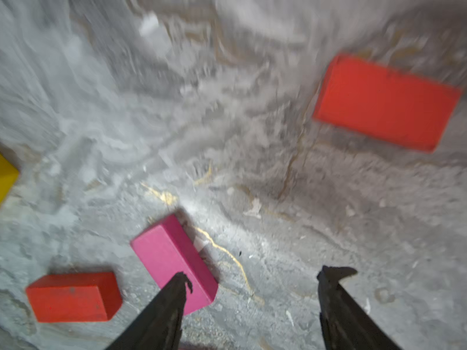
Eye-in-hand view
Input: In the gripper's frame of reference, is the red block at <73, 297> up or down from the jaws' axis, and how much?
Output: 4.7 centimeters down
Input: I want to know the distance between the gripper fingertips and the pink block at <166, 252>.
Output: ~6.1 centimeters
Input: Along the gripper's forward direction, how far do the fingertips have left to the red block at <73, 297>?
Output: ~2.3 centimeters
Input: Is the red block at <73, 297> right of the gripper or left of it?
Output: left
